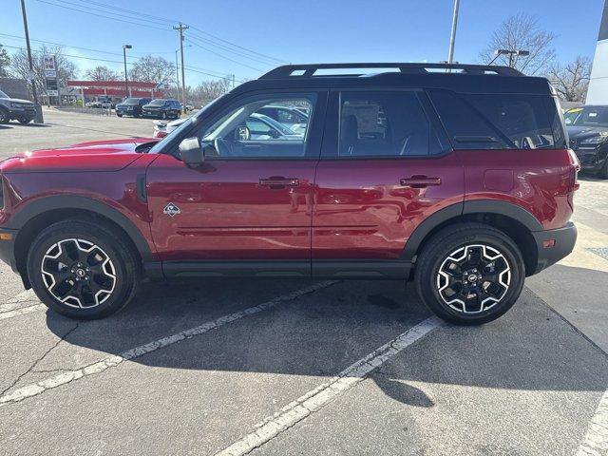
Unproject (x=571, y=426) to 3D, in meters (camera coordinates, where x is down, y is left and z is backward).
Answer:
(1.07, -1.45, -2.30)

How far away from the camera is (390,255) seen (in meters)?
3.22

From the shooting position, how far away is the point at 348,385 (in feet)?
8.57

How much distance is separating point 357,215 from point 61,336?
234cm

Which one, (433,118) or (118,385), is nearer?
(118,385)

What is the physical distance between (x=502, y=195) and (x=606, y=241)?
3648 mm

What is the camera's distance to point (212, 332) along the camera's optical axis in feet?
10.5

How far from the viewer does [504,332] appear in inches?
128

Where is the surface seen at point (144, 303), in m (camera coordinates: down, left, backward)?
(0.65, 1.37, -3.65)

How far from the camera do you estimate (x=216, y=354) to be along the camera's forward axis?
291 cm

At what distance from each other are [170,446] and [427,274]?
207 centimetres

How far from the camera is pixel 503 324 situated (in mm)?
3379

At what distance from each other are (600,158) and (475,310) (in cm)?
934

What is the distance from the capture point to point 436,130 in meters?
3.12

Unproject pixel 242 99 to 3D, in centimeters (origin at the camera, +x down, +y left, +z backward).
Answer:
(-94, 45, -312)

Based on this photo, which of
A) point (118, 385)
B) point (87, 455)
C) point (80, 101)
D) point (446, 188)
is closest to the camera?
point (87, 455)

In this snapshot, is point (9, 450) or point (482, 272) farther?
point (482, 272)

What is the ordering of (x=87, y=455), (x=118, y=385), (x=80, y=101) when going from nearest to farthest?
(x=87, y=455) → (x=118, y=385) → (x=80, y=101)

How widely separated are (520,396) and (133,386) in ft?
7.64

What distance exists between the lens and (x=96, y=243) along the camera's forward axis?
10.2ft

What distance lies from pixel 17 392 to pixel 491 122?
3.59 m

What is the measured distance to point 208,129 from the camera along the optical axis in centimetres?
312

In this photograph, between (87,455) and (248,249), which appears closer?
(87,455)
